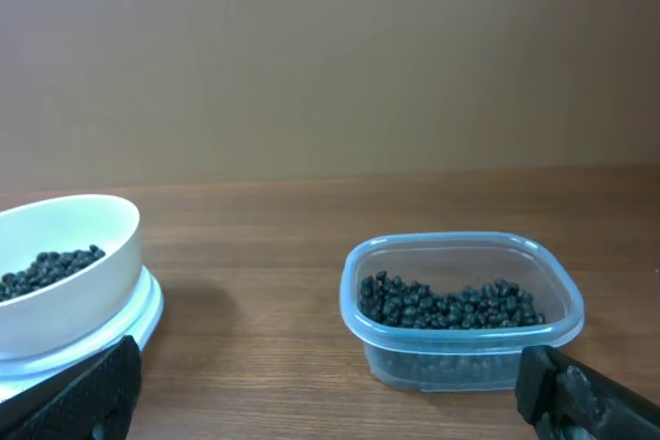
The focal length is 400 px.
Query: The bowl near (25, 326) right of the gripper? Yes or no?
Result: No
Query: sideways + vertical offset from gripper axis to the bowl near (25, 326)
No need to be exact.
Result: 0.21m to the left, then 0.10m down
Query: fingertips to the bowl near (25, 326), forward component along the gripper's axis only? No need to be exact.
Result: 0.14m
